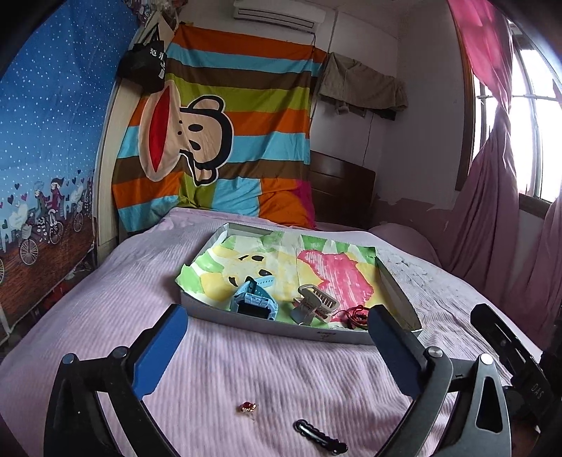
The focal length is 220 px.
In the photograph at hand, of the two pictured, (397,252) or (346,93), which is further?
(346,93)

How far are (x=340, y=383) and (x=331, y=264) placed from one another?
0.27 metres

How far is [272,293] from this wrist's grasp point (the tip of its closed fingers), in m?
0.20

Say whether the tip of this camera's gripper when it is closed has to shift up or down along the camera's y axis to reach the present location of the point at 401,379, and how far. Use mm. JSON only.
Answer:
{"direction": "down", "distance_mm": 19}

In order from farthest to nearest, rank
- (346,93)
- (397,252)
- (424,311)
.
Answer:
(346,93) → (397,252) → (424,311)

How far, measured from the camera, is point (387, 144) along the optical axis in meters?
1.58

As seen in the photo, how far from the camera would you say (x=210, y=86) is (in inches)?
46.35

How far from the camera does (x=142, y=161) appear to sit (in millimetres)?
1004

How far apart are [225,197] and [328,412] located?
1.16 m

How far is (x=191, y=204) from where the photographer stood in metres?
1.14

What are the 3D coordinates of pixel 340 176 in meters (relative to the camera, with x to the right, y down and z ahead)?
(0.504, -0.548, 1.631)

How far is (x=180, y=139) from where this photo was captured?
3.637ft

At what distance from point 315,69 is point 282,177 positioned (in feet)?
3.44

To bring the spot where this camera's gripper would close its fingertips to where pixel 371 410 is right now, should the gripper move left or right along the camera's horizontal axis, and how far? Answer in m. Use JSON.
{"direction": "right", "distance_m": 0.094}

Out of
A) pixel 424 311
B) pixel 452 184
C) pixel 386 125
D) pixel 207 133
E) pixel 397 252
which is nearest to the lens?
pixel 424 311

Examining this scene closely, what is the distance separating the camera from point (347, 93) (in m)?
1.36

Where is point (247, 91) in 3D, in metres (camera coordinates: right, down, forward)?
(-0.221, -1.103, 1.269)

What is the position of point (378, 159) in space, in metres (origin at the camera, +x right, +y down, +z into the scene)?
(0.881, -0.750, 1.643)

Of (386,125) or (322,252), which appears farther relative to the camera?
(386,125)

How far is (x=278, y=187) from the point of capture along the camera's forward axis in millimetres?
1347

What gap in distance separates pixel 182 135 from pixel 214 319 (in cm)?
127.4

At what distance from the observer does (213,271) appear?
1.066 ft

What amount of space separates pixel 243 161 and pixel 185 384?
53.34 inches

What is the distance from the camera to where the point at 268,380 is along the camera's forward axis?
7.06 inches

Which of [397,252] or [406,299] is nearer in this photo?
[406,299]

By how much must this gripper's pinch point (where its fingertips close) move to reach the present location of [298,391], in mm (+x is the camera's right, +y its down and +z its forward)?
(20, 105, 41)

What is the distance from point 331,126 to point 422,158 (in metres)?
0.76
